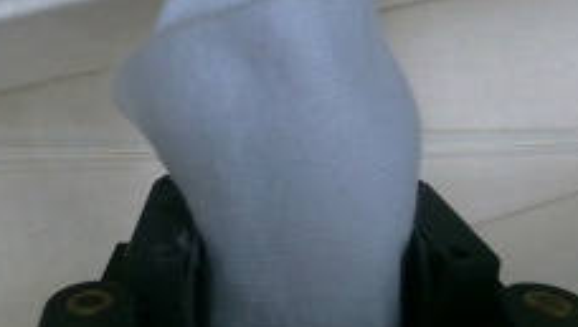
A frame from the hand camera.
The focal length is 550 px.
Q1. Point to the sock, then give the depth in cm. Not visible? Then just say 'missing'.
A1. (280, 130), 7.7 centimeters

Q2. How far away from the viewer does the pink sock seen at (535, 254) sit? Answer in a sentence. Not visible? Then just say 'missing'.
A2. missing

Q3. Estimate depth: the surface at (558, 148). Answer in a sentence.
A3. I'd estimate 24.6 centimeters.

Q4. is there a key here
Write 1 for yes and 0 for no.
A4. 0

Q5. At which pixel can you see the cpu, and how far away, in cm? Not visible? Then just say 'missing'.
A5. missing

